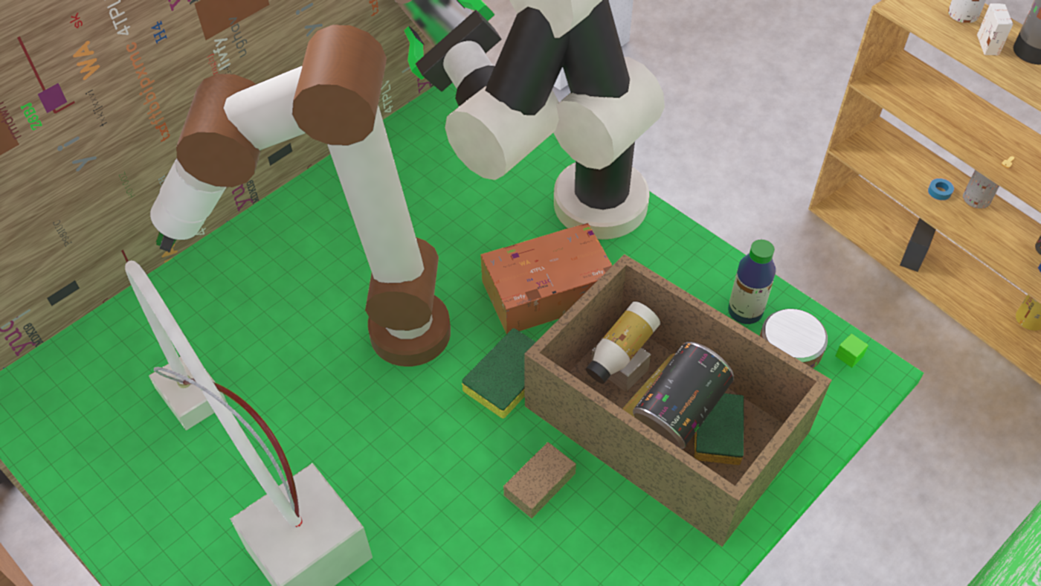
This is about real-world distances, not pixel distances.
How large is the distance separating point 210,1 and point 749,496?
0.879 meters

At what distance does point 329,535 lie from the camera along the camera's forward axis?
44.59 inches

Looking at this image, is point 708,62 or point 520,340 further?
point 708,62

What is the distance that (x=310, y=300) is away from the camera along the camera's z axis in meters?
1.438

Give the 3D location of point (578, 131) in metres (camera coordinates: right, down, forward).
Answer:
(0.076, -0.212, 1.368)

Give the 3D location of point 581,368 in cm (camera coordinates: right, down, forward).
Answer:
(8.1, 9.9, 136.2)

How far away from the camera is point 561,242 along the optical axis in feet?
4.655

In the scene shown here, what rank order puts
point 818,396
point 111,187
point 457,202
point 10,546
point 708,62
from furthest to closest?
point 708,62 → point 10,546 → point 457,202 → point 111,187 → point 818,396

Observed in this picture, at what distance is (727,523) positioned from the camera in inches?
45.89

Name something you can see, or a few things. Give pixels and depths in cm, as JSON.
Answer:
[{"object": "can", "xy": [685, 393], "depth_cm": 119.4}, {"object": "bottle", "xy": [752, 283], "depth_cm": 133.8}]

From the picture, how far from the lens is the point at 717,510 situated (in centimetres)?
116.3

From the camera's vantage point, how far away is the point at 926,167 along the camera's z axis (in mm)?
2584

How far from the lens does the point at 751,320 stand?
1.399m

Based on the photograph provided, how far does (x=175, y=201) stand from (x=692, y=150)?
6.570 ft

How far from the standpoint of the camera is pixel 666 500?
48.50 inches

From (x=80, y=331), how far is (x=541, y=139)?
676 millimetres

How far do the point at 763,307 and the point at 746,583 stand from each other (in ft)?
3.239

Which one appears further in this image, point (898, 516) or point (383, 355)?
point (898, 516)
